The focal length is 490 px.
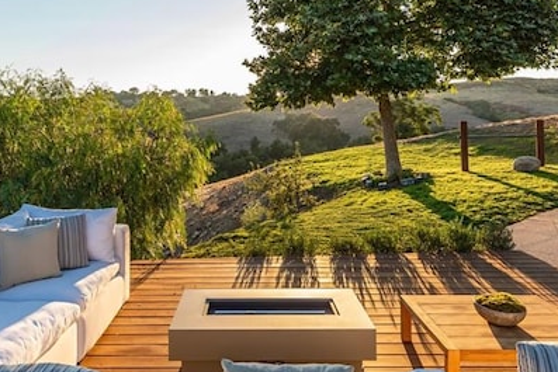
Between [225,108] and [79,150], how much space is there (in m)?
8.61

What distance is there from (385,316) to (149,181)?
2.53 meters

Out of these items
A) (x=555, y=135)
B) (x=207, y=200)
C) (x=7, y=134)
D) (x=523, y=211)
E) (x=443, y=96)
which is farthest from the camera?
(x=443, y=96)

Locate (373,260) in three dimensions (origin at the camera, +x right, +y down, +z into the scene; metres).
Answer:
(0.90, 0.71, 4.86)

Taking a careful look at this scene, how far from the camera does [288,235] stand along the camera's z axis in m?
5.67

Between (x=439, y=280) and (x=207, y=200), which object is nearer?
(x=439, y=280)

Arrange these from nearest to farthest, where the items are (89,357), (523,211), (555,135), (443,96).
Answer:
(89,357)
(523,211)
(555,135)
(443,96)

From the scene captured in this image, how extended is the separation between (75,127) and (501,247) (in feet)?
14.2

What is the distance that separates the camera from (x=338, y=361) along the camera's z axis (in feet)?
8.25

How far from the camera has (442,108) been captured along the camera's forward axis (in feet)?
50.8

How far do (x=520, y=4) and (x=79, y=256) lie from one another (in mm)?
7235

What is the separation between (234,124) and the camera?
39.4 ft

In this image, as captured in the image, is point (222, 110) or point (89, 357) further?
point (222, 110)

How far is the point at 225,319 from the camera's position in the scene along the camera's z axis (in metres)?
2.63

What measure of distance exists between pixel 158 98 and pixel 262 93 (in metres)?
3.27

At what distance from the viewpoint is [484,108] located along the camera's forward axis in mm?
15404

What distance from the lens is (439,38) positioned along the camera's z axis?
794 cm

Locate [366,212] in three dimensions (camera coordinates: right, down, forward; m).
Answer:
(1.23, 0.37, 7.14)

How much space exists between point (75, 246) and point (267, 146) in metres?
7.36

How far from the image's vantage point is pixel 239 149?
34.7 feet

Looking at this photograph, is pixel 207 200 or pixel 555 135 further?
pixel 555 135

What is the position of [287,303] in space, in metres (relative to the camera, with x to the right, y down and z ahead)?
(0.04, 0.69, 2.93)

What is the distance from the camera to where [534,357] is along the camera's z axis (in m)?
1.38
